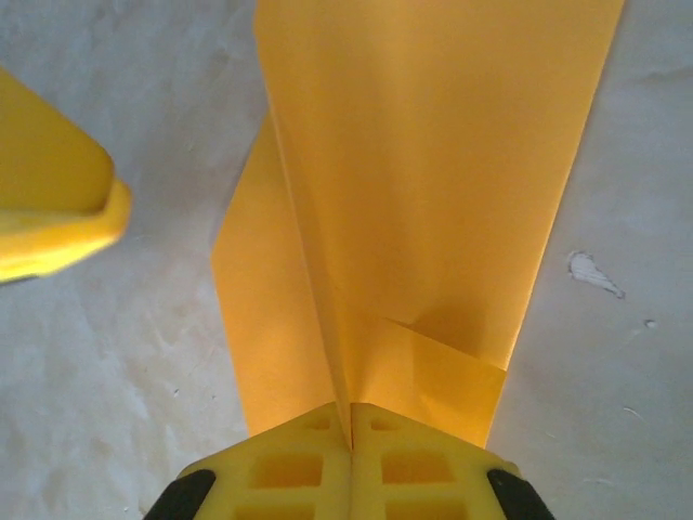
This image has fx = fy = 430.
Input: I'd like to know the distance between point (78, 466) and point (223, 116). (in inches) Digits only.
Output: 5.4
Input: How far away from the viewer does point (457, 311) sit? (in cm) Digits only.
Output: 10.0
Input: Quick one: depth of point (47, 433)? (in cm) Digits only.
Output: 16.6
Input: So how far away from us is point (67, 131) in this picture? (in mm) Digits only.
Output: 85
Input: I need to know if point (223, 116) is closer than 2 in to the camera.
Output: No
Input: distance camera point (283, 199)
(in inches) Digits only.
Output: 5.2
